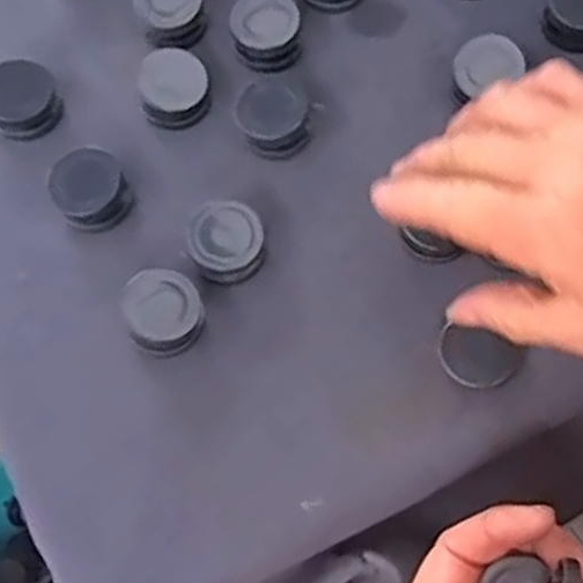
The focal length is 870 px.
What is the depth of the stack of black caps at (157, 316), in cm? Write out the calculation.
Edge pixels: (162, 268), (162, 355)
Actual size ≈ 3.7 cm
Size in the image = 355 - 268 = 87 px
Depth = focal length · actual size / size in the image = 870 · 3.7 / 87 = 37.0 cm
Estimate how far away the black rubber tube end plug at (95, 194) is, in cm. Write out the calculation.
Edge pixels: (48, 189), (131, 189)
Actual size ≈ 3.8 cm
Size in the image = 131 - 48 = 83 px
Depth = focal length · actual size / size in the image = 870 · 3.8 / 83 = 39.8 cm
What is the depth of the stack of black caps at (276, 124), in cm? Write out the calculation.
Edge pixels: (272, 81), (272, 158)
Actual size ≈ 3.5 cm
Size in the image = 158 - 81 = 77 px
Depth = focal length · actual size / size in the image = 870 · 3.5 / 77 = 39.5 cm
